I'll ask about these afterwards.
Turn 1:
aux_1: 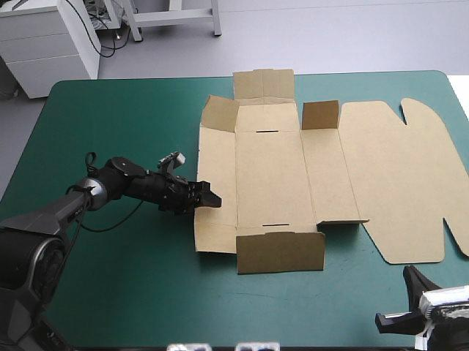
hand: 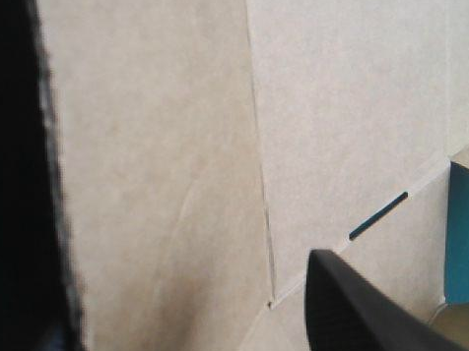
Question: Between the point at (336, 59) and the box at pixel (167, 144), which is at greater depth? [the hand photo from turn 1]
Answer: The point at (336, 59)

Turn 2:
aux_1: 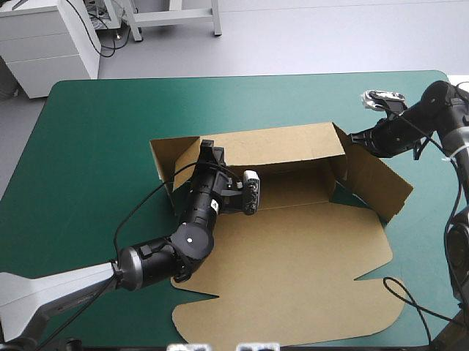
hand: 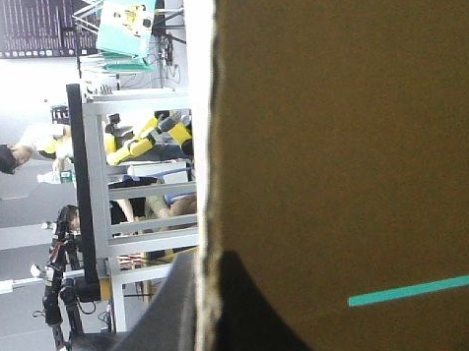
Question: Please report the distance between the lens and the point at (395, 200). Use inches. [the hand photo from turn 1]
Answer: Approximately 10 inches

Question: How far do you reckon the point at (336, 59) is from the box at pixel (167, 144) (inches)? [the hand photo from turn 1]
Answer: Approximately 5 inches

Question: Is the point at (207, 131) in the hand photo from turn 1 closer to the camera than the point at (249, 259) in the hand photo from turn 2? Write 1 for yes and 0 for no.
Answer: 1

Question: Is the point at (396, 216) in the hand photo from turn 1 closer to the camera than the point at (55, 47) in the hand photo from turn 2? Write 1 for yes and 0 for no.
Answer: 1

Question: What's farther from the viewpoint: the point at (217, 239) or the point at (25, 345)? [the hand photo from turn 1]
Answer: The point at (217, 239)

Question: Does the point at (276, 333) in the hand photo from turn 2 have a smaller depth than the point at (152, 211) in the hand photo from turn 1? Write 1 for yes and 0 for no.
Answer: 1

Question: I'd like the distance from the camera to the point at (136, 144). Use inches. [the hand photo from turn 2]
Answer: Approximately 133 inches

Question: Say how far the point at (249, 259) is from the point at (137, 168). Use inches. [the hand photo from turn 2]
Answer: Approximately 135 inches

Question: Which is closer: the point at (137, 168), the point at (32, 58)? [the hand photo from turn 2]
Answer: The point at (137, 168)

